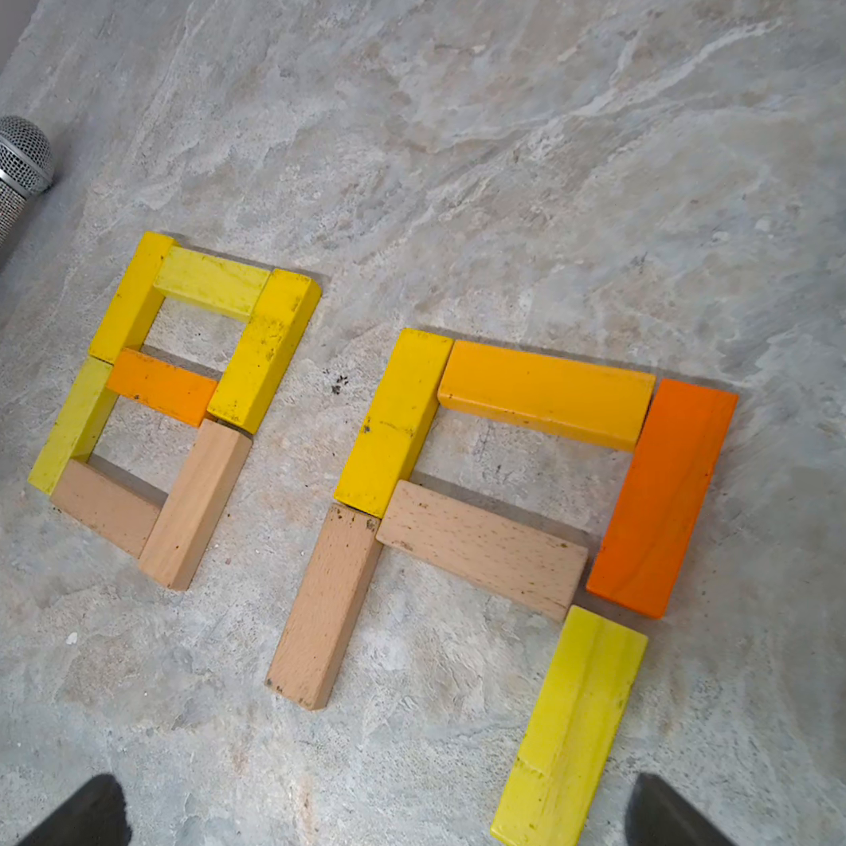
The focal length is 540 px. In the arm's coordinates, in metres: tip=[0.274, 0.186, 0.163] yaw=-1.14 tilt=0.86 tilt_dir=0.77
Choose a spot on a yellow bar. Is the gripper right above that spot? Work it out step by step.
Yellow bar: at (567, 739)
Going straight down, the gripper lands at: (499, 735)
Gap right in the image ~ 0.028 m
Gap up in the image ~ 0.000 m
Image right, in the arm's axes = (cos(yaw), sin(yaw)) = (cos(-1.14), sin(-1.14)) = (0.418, -0.909)
Image up, in the arm's axes = (-sin(yaw), cos(yaw)) = (0.909, 0.418)
Move = gap right * image right + gap up * image up = 0.028 * (0.418, -0.909) + 0.000 * (0.909, 0.418) = (0.012, -0.025) m
New position = tip + move = (0.274, 0.186) + (0.012, -0.025) = (0.286, 0.161) m
Length of the move = sqrt(0.012**2 + (-0.025)**2) = 0.028 m
Lined up (within 0.02 m)? 0.028 >= 0.02, so no
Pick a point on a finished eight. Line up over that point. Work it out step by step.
Finished eight: at (163, 386)
Going straight down, the gripper lands at: (499, 735)
Gap right in the image ~ -0.191 m
Gap up in the image ~ 0.183 m
Image right, in the arm's axes = (cos(yaw), sin(yaw)) = (cos(-1.14), sin(-1.14)) = (0.418, -0.909)
Image up, in the arm's axes = (-sin(yaw), cos(yaw)) = (0.909, 0.418)
Move = gap right * image right + gap up * image up = -0.191 * (0.418, -0.909) + 0.183 * (0.909, 0.418) = (0.087, 0.250) m
New position = tip + move = (0.274, 0.186) + (0.087, 0.250) = (0.361, 0.436) m
Length of the move = sqrt(0.087**2 + 0.250**2) = 0.265 m
Lined up before the move (within 0.02 m)? 0.265 >= 0.02, so no
